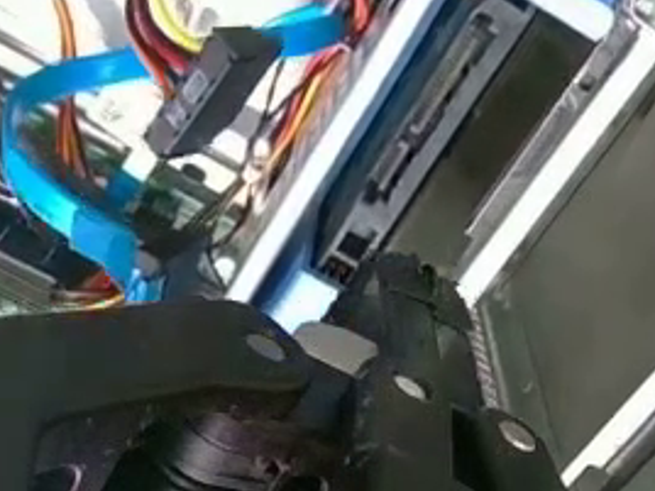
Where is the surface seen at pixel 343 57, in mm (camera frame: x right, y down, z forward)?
(4, -45, 245)

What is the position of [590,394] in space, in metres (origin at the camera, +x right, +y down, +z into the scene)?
(0.070, 0.040, 0.255)

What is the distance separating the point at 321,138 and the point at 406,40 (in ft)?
0.084

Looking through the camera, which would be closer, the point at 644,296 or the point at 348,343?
the point at 348,343

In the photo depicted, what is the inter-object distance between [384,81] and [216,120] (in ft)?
0.131

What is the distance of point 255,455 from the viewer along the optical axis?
4.28 inches

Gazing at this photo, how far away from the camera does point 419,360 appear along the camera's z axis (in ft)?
0.451

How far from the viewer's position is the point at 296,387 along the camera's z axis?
11.4 cm

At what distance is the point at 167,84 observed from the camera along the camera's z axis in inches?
6.67

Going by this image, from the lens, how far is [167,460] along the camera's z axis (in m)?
0.105

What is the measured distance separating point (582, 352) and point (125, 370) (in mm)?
198

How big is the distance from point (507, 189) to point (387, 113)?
2.8cm

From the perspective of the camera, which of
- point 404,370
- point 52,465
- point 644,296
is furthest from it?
point 644,296

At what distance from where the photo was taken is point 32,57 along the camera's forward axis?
334mm

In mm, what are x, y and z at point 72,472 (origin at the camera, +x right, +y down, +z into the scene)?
(-25, 22, 93)

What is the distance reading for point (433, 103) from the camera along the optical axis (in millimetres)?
186

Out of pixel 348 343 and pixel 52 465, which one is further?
pixel 348 343

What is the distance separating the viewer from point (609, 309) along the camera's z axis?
0.881ft

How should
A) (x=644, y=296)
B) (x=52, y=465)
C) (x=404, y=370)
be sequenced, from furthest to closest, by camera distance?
1. (x=644, y=296)
2. (x=404, y=370)
3. (x=52, y=465)

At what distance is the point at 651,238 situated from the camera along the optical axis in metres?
0.266

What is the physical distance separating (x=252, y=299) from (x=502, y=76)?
0.226 feet

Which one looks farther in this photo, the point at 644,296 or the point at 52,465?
the point at 644,296

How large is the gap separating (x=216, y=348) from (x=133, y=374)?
0.049 ft
